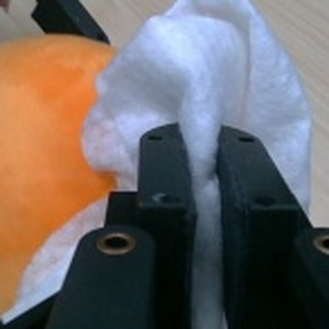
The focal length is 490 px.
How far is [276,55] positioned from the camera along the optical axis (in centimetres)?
13.1

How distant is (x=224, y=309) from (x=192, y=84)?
0.044 metres

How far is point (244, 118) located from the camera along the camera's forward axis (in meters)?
0.129

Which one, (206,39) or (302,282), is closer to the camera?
(302,282)

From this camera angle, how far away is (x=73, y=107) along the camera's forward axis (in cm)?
12.2

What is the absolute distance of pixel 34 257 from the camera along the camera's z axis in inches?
4.03

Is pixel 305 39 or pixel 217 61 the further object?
pixel 305 39

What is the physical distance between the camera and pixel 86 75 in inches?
5.07

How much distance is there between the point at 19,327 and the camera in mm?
65

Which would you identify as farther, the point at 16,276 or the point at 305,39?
the point at 305,39

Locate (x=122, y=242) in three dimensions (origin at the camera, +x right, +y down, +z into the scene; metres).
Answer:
(-0.006, 0.011, 0.071)

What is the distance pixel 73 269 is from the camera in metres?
0.065

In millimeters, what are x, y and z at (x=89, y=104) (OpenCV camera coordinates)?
(-19, -15, 122)

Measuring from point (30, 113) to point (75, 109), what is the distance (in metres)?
0.012

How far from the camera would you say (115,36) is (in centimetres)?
32.0

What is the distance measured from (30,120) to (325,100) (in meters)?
0.216
